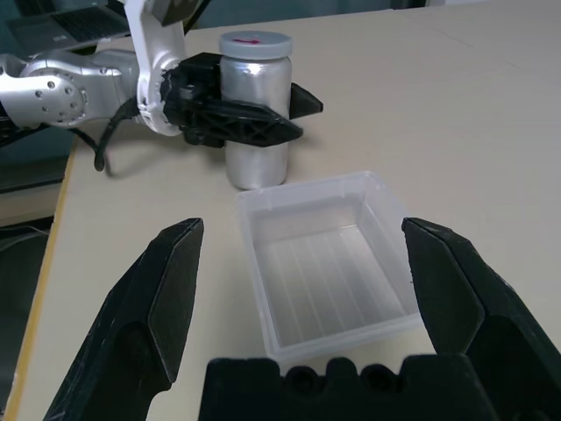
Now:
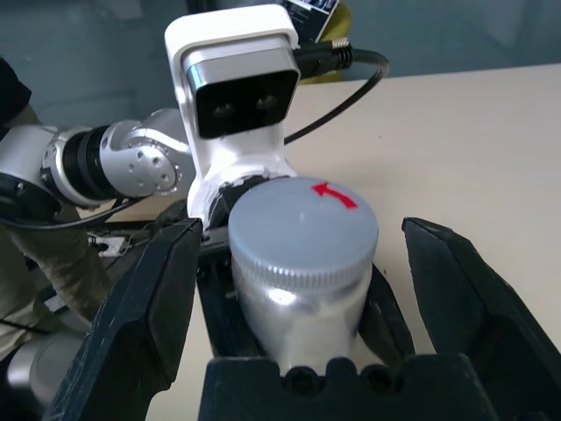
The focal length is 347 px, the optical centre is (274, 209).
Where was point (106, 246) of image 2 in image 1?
out of view
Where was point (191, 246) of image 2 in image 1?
on the gripper
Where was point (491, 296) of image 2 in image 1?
on the gripper
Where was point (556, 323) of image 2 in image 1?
[399, 155]
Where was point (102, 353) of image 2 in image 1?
on the gripper
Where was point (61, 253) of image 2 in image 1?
out of view
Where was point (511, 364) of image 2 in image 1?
on the gripper
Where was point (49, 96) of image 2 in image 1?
out of view
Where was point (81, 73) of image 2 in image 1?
out of view
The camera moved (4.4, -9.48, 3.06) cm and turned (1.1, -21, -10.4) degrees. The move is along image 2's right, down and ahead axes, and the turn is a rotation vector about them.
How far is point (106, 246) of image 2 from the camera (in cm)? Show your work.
In image 1: out of view, so can't triangulate
Estimated depth ≈ 133.9 cm
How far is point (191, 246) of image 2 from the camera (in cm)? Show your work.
In image 1: it moves with the camera, so can't triangulate
Estimated depth ≈ 11.1 cm
